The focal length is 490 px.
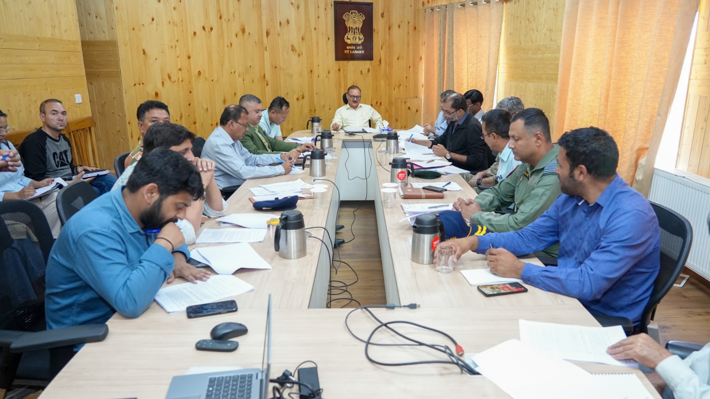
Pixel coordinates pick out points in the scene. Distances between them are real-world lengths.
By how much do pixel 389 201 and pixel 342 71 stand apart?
17.0ft

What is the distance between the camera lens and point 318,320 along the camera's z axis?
152cm

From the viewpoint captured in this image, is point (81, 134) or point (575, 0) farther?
point (81, 134)

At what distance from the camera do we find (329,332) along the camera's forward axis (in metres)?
1.44

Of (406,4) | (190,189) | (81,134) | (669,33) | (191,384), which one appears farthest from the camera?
(406,4)

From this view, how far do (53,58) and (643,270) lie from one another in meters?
6.00

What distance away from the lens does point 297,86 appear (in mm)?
7566

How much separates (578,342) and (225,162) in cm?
287

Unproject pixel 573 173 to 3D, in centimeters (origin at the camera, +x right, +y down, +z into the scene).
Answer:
(84, -10, 188)

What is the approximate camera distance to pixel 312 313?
1.57 m

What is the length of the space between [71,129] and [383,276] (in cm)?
427

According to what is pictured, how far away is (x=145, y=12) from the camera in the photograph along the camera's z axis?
22.2ft

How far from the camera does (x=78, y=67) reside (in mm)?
5941

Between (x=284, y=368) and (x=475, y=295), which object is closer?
(x=284, y=368)

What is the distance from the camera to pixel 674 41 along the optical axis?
3219 mm

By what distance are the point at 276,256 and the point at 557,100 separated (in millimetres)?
3625

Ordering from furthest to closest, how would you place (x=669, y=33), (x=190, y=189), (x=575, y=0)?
(x=575, y=0) → (x=669, y=33) → (x=190, y=189)

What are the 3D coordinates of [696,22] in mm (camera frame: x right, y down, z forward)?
(2321, -1203, 3322)

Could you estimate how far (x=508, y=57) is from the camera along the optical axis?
19.9 feet

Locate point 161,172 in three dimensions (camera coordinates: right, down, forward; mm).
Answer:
(-614, -86, 1551)

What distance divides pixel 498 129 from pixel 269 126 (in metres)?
3.11

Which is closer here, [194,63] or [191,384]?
[191,384]

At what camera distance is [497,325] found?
148 centimetres
